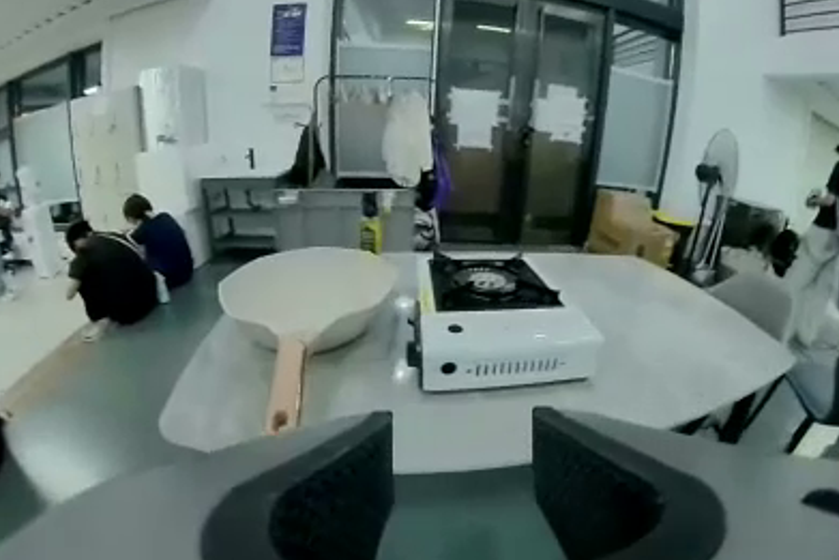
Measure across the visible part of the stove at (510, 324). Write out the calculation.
Actual size ≈ 26.4 cm
Edge pixels: (416, 320), (596, 329)
Size in the image = √((596 − 416)² + (329 − 320)²) = 180 px
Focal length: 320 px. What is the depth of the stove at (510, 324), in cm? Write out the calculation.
Distance = focal length × actual size ÷ size in the image = 320 × 26.4 ÷ 180 = 46.9 cm
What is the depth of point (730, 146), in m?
2.509
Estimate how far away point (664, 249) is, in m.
2.672
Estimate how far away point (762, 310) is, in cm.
77.7
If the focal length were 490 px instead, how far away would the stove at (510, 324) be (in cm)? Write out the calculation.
Distance = focal length × actual size ÷ size in the image = 490 × 26.4 ÷ 180 = 71.9 cm
